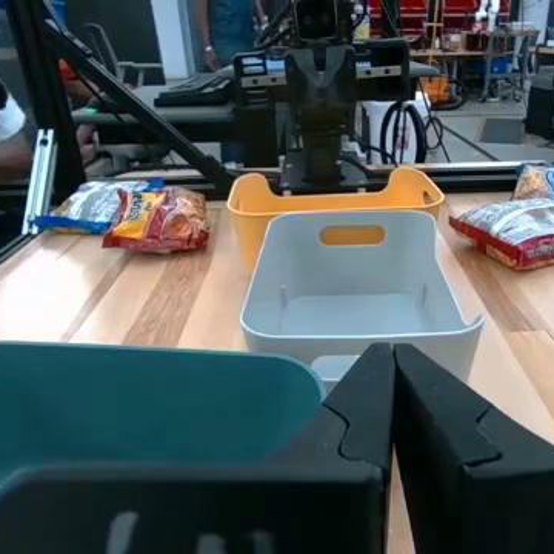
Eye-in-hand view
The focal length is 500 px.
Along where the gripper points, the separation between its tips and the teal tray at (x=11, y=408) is 5.5in.
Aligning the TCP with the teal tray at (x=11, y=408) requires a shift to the left.
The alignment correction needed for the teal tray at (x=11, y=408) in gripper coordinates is 7.9in left and 4.4in down.
